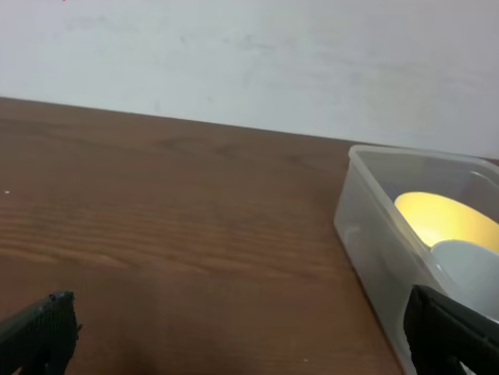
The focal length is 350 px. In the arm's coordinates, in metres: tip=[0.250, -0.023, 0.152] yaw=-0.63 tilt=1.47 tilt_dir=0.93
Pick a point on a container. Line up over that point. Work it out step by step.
Container: at (370, 220)
Going straight down, the gripper lands: below the image
Offset right in the image ≈ 0.145 m
Offset up in the image ≈ 0.191 m
Image right, in the arm's axes = (cos(yaw), sin(yaw)) = (cos(-0.63), sin(-0.63)) = (0.808, -0.589)
Image up, in the arm's axes = (-sin(yaw), cos(yaw)) = (0.589, 0.808)
Move = offset right × image right + offset up × image up = 0.145 × (0.808, -0.589) + 0.191 × (0.589, 0.808) = (0.230, 0.069) m
New position = tip + move = (0.250, -0.023) + (0.230, 0.069) = (0.480, 0.046) m
Length of the move = √(0.230² + 0.069²) = 0.240 m
Lined up before moving (within 0.02 m)? 0.240 ≥ 0.02, so no
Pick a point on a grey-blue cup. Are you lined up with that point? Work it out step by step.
Grey-blue cup: at (486, 285)
Going straight down, the gripper lands: below the image
Offset right in the image ≈ 0.214 m
Offset up in the image ≈ 0.120 m
Image right, in the arm's axes = (cos(yaw), sin(yaw)) = (cos(-0.63), sin(-0.63)) = (0.808, -0.589)
Image up, in the arm's axes = (-sin(yaw), cos(yaw)) = (0.589, 0.808)
Move = offset right × image right + offset up × image up = 0.214 × (0.808, -0.589) + 0.120 × (0.589, 0.808) = (0.244, -0.029) m
New position = tip + move = (0.250, -0.023) + (0.244, -0.029) = (0.494, -0.052) m
Length of the move = √(0.244² + (-0.029)²) = 0.246 m
Lined up (within 0.02 m)? 0.246 ≥ 0.02, so no
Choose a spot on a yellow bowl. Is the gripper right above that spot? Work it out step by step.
Yellow bowl: at (454, 220)
Going straight down, the gripper lands: below the image
Offset right in the image ≈ 0.256 m
Offset up in the image ≈ 0.226 m
Image right, in the arm's axes = (cos(yaw), sin(yaw)) = (cos(-0.63), sin(-0.63)) = (0.808, -0.589)
Image up, in the arm's axes = (-sin(yaw), cos(yaw)) = (0.589, 0.808)
Move = offset right × image right + offset up × image up = 0.256 × (0.808, -0.589) + 0.226 × (0.589, 0.808) = (0.340, 0.032) m
New position = tip + move = (0.250, -0.023) + (0.340, 0.032) = (0.590, 0.009) m
Length of the move = √(0.340² + 0.032²) = 0.342 m
Lined up (within 0.02 m)? 0.342 ≥ 0.02, so no
